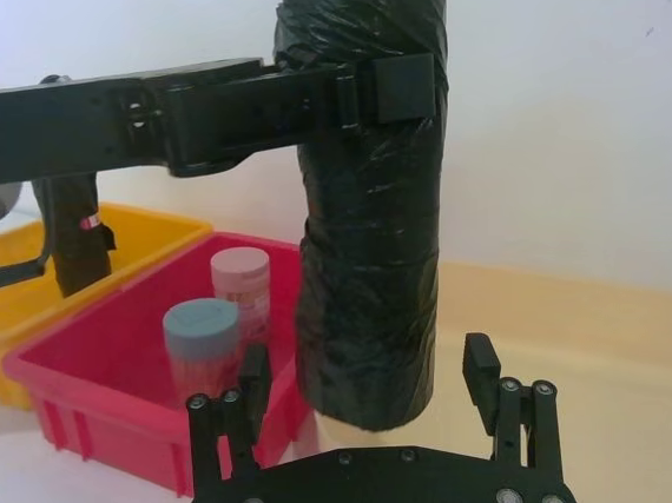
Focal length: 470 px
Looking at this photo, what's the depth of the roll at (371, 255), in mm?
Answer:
164 millimeters
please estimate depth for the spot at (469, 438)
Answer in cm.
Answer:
33.9 centimeters
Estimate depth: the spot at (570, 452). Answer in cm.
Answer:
32.8 centimeters
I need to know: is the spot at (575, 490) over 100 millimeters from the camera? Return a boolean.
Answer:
True
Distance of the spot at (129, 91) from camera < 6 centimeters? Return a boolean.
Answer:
False
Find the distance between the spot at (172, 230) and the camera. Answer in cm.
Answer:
51.9 centimeters
